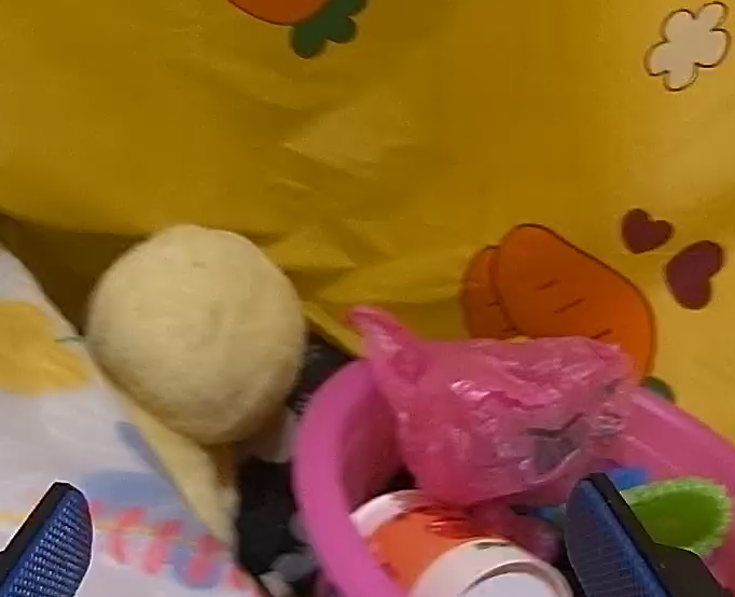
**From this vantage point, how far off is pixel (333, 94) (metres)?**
0.51 m

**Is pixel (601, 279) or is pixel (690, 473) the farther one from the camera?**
Pixel (601, 279)

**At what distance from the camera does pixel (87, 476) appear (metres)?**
0.26 m

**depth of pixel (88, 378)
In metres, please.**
0.31 m

